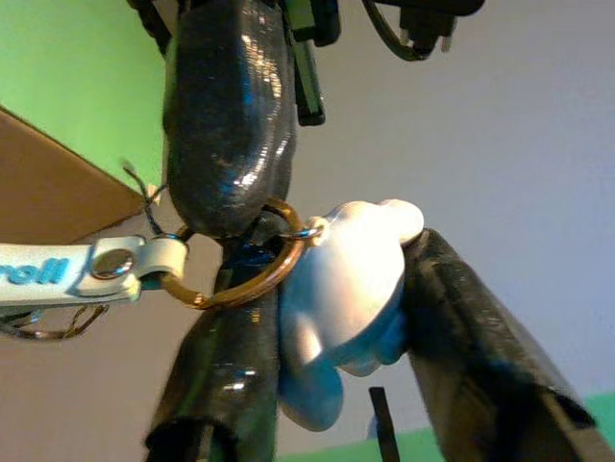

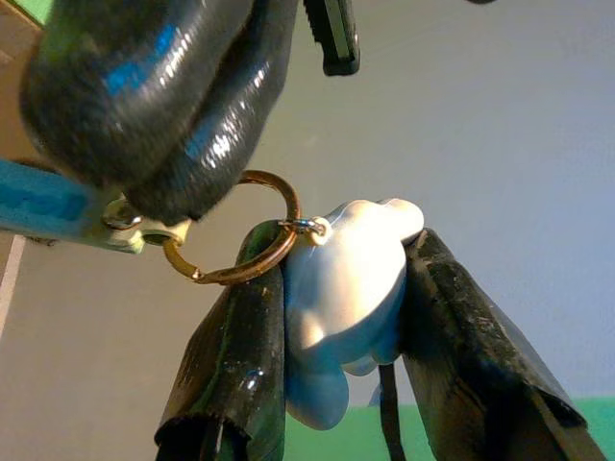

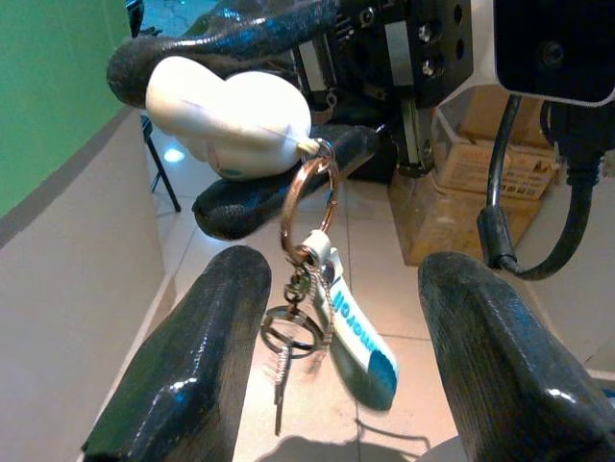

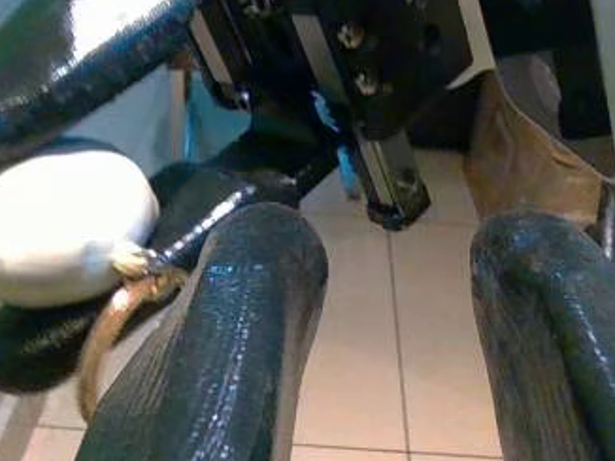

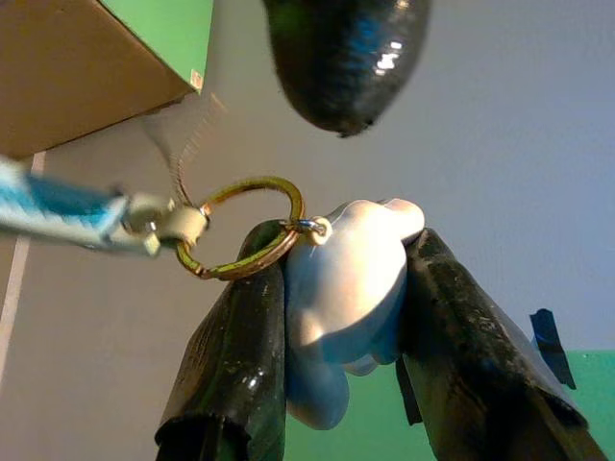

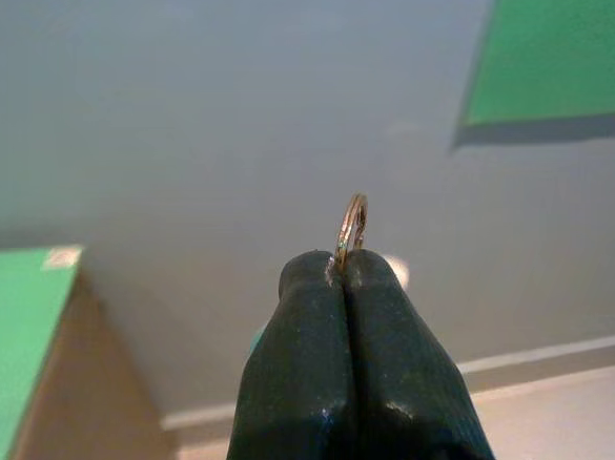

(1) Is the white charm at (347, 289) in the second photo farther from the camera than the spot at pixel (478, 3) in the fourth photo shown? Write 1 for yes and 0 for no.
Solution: 0
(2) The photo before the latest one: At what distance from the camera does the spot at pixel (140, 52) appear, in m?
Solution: Roughly 0.540 m.
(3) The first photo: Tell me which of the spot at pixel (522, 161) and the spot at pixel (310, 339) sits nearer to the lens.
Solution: The spot at pixel (310, 339).
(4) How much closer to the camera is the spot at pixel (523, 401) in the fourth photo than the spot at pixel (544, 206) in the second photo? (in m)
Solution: 0.329 m.
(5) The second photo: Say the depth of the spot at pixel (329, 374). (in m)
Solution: Roughly 0.076 m.
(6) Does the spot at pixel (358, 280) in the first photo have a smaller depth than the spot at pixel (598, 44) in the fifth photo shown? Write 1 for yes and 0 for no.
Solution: 1
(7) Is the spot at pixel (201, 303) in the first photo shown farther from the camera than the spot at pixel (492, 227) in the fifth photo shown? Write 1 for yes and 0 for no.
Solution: 0
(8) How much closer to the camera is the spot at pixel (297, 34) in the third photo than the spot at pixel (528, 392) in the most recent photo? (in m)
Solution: 0.730 m.
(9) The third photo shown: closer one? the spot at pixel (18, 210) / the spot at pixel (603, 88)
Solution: The spot at pixel (603, 88).
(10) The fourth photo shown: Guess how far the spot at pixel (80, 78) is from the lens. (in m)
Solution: Roughly 0.105 m.
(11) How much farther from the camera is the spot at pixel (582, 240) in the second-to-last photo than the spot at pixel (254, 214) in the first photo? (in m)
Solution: 0.291 m.
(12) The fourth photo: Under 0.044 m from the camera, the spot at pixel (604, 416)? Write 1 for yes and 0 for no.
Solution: 0
